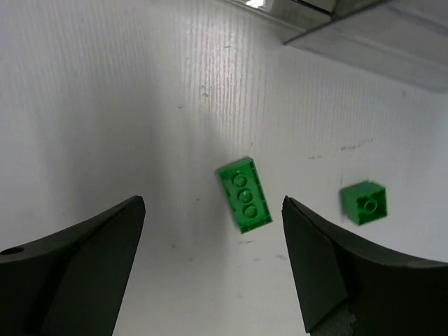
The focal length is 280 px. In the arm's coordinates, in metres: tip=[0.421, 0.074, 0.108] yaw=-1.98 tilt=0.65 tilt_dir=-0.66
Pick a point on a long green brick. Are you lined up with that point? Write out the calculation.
Long green brick: pixel (244, 194)
Going straight down, the gripper lands at: (197, 164)
Offset right in the picture: about 0.041 m
Offset up in the picture: about -0.028 m
Picture right, in the arm's axes = (cos(yaw), sin(yaw)) = (cos(-1.98), sin(-1.98)) = (-0.398, -0.917)
Picture up, in the arm's axes = (-sin(yaw), cos(yaw)) = (0.917, -0.398)
Move = offset right * picture right + offset up * picture up = 0.041 * (-0.398, -0.917) + (-0.028) * (0.917, -0.398) = (-0.042, -0.026) m
Target = tip + move = (0.421, 0.074) + (-0.042, -0.026) = (0.379, 0.048) m
Distance to move = sqrt((-0.042)^2 + (-0.026)^2) = 0.049 m
Lined up (within 0.02 m)? 0.049 >= 0.02, so no
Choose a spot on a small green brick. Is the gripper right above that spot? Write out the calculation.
Small green brick: pixel (364, 202)
Going straight down, the gripper lands at: (197, 164)
Offset right in the picture: about 0.152 m
Offset up in the picture: about -0.037 m
Picture right, in the arm's axes = (cos(yaw), sin(yaw)) = (cos(-1.98), sin(-1.98)) = (-0.398, -0.917)
Picture up, in the arm's axes = (-sin(yaw), cos(yaw)) = (0.917, -0.398)
Move = offset right * picture right + offset up * picture up = 0.152 * (-0.398, -0.917) + (-0.037) * (0.917, -0.398) = (-0.094, -0.125) m
Target = tip + move = (0.421, 0.074) + (-0.094, -0.125) = (0.327, -0.051) m
Distance to move = sqrt((-0.094)^2 + (-0.125)^2) = 0.156 m
Lined up (within 0.02 m)? 0.156 >= 0.02, so no
